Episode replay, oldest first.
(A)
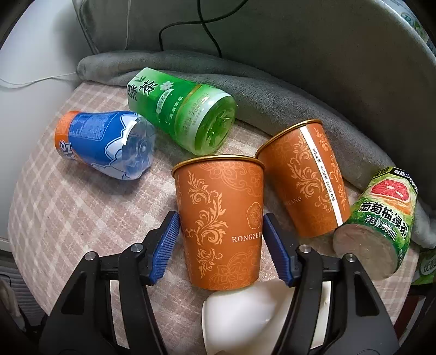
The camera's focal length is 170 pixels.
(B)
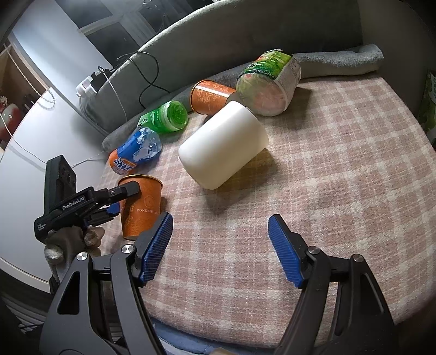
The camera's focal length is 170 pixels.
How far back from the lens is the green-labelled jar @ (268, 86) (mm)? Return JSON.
{"estimate_mm": 188}
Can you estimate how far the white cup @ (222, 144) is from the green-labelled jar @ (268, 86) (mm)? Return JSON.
{"estimate_mm": 102}
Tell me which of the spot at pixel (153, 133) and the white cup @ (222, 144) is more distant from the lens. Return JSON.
{"estimate": "spot at pixel (153, 133)"}
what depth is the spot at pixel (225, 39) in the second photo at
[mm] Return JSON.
{"estimate_mm": 250}
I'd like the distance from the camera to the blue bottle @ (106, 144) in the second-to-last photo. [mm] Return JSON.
{"estimate_mm": 111}
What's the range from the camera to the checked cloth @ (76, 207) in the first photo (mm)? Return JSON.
{"estimate_mm": 148}
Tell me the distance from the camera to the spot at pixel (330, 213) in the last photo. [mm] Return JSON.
{"estimate_mm": 136}
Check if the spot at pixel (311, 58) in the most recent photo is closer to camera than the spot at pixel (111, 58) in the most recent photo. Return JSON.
{"estimate": true}
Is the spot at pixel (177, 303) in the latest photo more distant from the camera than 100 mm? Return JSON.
{"estimate": true}
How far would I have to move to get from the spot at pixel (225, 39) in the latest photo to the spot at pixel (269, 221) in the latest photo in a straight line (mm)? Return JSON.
{"estimate_mm": 324}
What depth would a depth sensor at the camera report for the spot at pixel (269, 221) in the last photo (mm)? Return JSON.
{"estimate_mm": 114}
